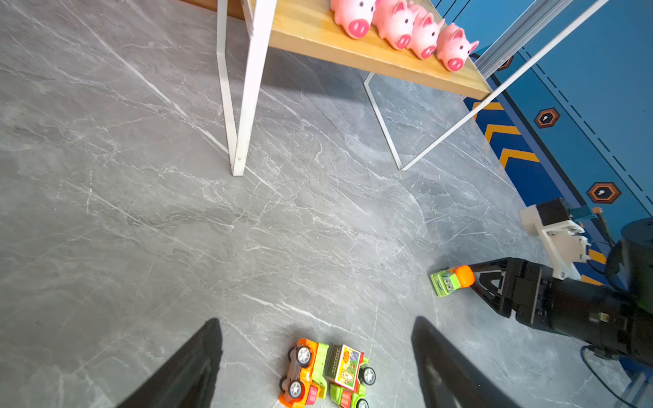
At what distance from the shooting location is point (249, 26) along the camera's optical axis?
14.9 centimetres

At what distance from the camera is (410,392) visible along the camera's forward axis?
0.825 ft

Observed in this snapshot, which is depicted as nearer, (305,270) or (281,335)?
(281,335)

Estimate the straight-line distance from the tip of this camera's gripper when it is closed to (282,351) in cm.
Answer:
15.3

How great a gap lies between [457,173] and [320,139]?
0.32 meters

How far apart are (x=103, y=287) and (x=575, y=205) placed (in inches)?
33.23

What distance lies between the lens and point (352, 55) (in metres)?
0.18

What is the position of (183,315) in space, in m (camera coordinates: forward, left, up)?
(0.199, 0.118, -0.093)

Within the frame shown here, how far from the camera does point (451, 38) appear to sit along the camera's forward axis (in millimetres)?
231

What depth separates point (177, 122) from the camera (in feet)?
0.89

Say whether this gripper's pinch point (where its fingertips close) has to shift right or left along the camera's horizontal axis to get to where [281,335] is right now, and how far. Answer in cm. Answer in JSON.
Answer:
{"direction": "left", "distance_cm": 3.7}

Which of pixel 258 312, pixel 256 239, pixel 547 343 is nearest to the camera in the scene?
pixel 258 312

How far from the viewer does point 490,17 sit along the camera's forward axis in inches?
22.47

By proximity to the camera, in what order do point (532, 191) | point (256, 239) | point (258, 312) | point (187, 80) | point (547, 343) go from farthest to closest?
point (532, 191)
point (547, 343)
point (187, 80)
point (256, 239)
point (258, 312)

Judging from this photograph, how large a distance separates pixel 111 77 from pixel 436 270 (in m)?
0.48

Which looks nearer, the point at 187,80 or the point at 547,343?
the point at 187,80

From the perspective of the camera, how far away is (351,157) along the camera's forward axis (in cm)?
37.2

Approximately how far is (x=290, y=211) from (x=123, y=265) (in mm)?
164

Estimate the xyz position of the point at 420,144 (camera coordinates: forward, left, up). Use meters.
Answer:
(0.477, -0.211, 0.110)

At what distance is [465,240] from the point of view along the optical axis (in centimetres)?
40.2

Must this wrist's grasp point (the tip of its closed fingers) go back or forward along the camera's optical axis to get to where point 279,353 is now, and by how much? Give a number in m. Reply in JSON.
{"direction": "forward", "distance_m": 0.121}

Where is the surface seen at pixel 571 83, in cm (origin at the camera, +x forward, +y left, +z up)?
(53.2, -58.8, 25.6)

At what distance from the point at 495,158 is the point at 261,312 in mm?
666

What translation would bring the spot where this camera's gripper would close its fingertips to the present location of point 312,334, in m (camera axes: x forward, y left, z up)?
(0.140, 0.007, -0.078)

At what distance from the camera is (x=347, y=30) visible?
0.18 meters

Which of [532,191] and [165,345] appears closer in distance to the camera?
[165,345]

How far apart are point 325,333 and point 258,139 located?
0.780ft
